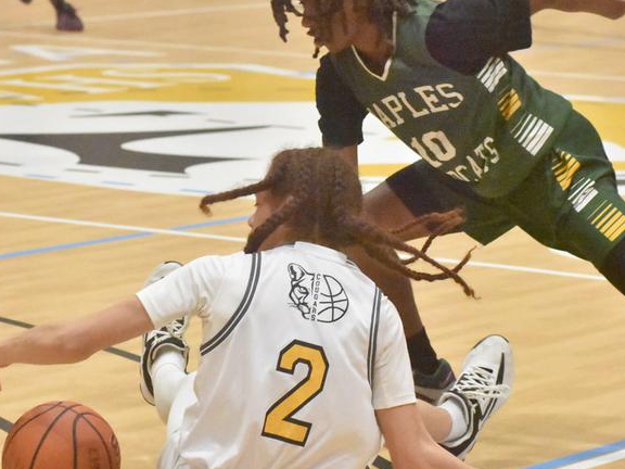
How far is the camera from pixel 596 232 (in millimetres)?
4432

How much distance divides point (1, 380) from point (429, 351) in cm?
131

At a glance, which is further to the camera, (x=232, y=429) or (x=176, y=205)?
(x=176, y=205)

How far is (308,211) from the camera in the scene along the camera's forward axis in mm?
3592

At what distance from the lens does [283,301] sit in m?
3.49

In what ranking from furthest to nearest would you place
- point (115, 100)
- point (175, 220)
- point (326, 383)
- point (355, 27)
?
point (115, 100) → point (175, 220) → point (355, 27) → point (326, 383)

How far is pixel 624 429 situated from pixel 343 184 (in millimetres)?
1515

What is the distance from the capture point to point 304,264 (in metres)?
3.54

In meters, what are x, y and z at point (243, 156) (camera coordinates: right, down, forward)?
(-0.37, -0.42, 9.10)

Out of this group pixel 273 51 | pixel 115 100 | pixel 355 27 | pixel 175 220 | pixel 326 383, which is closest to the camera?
pixel 326 383

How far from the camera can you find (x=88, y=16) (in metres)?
15.7

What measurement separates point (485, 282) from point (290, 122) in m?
3.80

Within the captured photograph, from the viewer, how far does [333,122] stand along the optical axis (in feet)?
15.5

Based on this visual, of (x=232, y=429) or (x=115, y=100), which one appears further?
(x=115, y=100)

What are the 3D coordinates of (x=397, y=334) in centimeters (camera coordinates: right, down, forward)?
(18, 21, 359)

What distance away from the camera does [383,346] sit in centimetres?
357

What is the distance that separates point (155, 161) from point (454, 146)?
187 inches

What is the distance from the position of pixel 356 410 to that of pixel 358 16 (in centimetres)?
126

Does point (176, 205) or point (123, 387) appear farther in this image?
point (176, 205)

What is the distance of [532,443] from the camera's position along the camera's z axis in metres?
4.60

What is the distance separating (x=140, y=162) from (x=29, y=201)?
1083 mm

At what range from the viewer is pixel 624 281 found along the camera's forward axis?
4.45 metres

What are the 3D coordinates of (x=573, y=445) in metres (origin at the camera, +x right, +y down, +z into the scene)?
(0.71, 0.58, 4.58)
